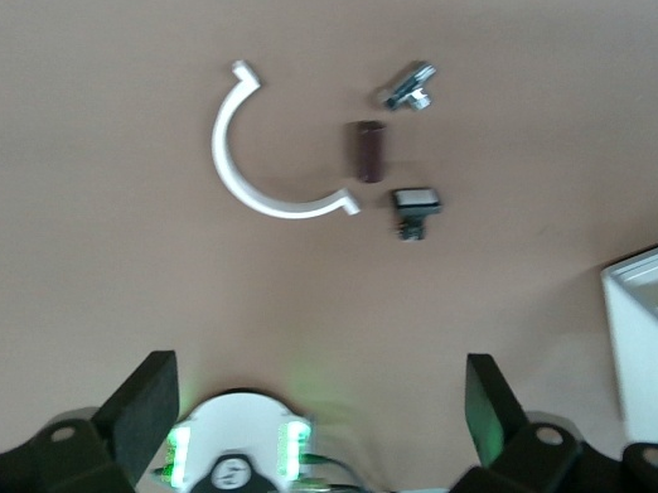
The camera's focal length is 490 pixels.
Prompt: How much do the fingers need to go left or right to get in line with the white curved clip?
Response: left 0.072 meters

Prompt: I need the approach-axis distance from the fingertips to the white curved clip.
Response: 0.370 meters

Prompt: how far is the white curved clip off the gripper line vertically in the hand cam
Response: up 0.016 meters

